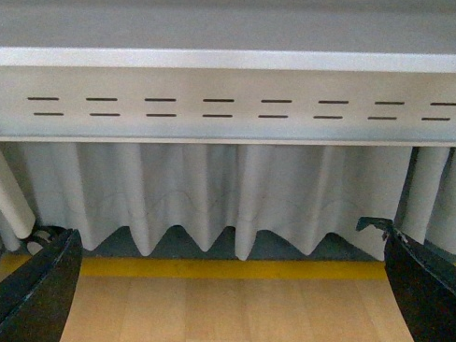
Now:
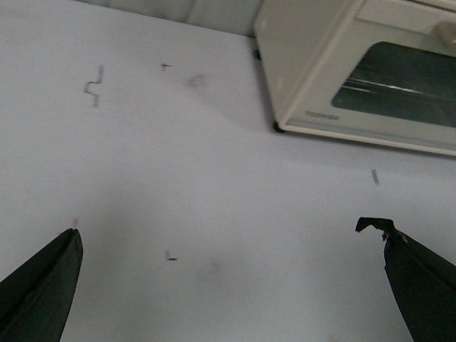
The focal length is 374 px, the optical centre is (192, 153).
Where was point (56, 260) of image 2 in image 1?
on the gripper
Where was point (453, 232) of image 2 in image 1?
out of view
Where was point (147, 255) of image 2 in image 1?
out of view
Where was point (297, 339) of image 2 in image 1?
out of view
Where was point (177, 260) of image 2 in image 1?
out of view
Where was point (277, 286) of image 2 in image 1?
out of view
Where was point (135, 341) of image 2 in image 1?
out of view
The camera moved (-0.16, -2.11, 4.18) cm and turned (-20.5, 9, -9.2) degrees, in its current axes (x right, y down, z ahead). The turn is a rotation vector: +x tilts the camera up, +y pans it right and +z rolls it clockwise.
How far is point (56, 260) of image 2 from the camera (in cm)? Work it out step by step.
Match in image 1: it moves with the camera, so can't triangulate
Estimated depth ≈ 8.4 cm
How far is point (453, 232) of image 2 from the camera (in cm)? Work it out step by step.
Match in image 1: out of view, so can't triangulate
Estimated depth ≈ 42.5 cm
